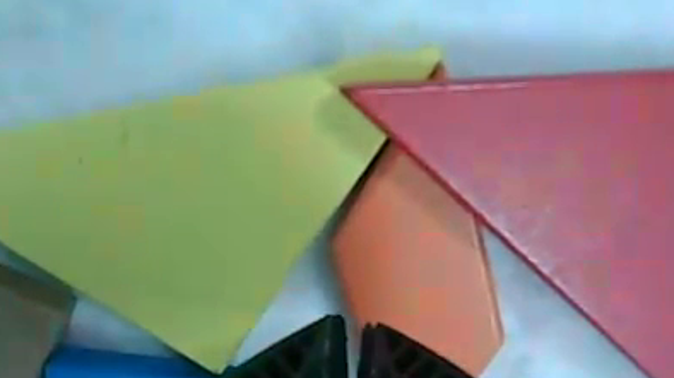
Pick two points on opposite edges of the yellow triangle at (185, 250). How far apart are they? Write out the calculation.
Physical size: about 4.7 cm
Edge pixels: (155, 103), (209, 366)
Size in the image = sqrt((209 - 155)^2 + (366 - 103)^2) = 268 px
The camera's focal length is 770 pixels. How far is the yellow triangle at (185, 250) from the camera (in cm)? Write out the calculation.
Distance from the camera = focal length * physical size / size in the image = 770 * 4.7 / 268 = 13.5 cm
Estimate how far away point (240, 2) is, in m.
0.128
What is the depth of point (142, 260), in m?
0.135
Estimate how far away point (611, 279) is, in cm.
12.9
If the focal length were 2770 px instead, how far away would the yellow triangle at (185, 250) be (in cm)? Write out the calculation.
Distance from the camera = focal length * physical size / size in the image = 2770 * 4.7 / 268 = 48.6 cm
